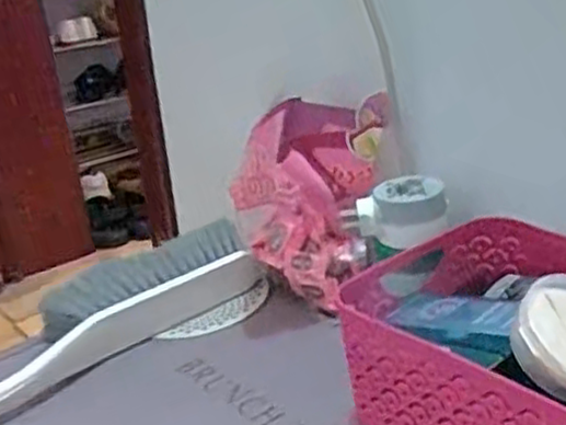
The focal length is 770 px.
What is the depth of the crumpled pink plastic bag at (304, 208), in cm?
68.2
